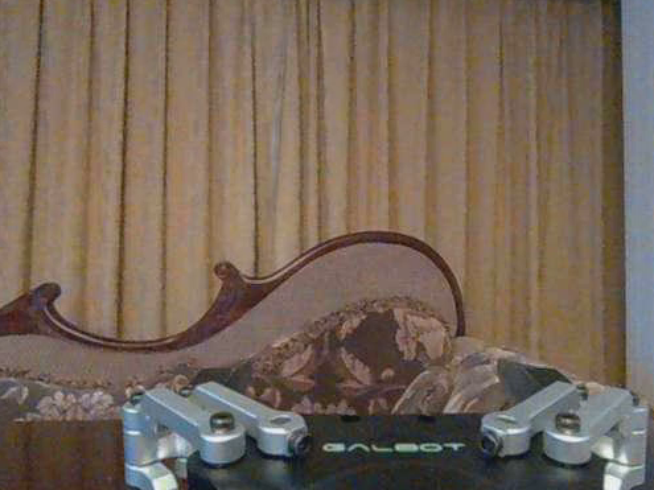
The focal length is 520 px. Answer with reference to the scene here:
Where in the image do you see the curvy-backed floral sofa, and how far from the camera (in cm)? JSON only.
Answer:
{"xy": [332, 367], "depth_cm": 142.1}

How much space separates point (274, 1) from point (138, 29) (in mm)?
587

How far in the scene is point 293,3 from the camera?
2282 mm

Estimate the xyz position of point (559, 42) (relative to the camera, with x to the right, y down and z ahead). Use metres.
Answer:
(1.095, -0.952, 2.377)

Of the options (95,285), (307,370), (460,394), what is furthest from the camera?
(95,285)

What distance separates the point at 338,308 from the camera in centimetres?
148.0

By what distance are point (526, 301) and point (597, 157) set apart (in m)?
0.756

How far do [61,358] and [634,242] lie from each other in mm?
2018

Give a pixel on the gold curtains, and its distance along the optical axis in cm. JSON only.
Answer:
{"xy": [279, 128], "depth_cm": 223.3}

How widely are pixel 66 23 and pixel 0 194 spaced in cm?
75.9

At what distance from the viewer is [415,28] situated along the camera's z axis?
233.1 cm

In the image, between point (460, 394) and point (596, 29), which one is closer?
point (460, 394)

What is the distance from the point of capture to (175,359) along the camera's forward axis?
5.243ft

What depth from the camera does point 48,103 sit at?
7.110ft

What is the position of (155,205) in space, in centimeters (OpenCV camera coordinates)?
(-71.2, -16.5, 218.8)

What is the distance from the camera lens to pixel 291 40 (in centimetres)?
227.2

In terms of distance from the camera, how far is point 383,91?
230.6 cm

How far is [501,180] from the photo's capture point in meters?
2.330
